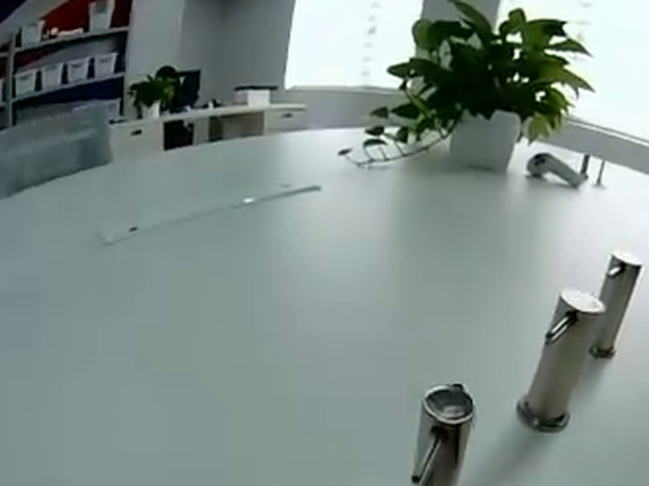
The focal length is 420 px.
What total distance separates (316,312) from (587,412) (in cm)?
17.0

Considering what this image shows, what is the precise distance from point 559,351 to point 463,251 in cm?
21.7

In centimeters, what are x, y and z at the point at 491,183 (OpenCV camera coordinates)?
(27.8, -11.0, 66.8)

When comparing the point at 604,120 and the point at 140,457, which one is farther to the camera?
the point at 604,120

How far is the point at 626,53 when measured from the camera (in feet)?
5.602

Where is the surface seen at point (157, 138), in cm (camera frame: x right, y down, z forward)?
(-114.8, -73.5, 259.3)

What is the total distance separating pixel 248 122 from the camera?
327.3cm

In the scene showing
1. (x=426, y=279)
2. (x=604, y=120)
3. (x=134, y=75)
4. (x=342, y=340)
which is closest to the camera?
(x=342, y=340)

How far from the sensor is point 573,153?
1.409m

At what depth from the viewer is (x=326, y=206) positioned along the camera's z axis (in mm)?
475

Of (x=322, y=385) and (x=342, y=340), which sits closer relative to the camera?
(x=322, y=385)

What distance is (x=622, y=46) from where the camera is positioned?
171.4cm

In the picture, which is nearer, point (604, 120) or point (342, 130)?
point (342, 130)

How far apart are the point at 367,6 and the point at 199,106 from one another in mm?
1625

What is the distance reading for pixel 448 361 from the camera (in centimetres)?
20.8

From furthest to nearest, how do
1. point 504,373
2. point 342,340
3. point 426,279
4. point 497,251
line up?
point 497,251
point 426,279
point 342,340
point 504,373

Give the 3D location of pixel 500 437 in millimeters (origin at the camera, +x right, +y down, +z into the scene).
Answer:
(75, 84, 153)

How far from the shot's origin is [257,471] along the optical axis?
0.475 feet

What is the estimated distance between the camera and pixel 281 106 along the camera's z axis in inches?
122.68

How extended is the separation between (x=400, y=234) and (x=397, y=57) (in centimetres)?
303.1

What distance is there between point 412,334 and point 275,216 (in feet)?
0.809

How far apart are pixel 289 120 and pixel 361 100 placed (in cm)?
62.1

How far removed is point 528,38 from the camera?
0.691m
